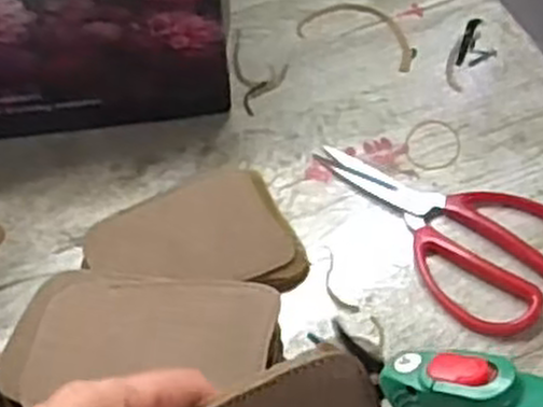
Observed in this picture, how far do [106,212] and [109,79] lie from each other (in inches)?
3.46

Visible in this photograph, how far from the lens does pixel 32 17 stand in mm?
557

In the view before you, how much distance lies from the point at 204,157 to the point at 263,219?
83mm

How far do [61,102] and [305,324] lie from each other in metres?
0.230

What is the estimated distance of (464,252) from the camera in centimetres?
54.5

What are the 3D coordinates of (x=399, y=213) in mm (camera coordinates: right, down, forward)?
(86, 7, 574)

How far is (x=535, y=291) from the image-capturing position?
51.5 centimetres

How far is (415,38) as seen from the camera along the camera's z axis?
69.4 cm

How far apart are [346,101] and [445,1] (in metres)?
0.147

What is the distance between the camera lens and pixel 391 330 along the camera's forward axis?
0.517 metres

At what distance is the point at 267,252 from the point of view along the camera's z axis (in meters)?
0.546

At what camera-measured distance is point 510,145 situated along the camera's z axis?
2.007 ft

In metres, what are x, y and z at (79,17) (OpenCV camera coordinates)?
(-0.112, -0.110, 0.563)

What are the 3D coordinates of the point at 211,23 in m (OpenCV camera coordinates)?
(-0.035, -0.114, 0.582)

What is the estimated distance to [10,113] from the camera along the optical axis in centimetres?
61.5

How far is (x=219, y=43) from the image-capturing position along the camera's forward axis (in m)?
0.593

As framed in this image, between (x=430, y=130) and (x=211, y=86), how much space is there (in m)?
0.156

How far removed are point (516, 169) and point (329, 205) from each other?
5.39 inches
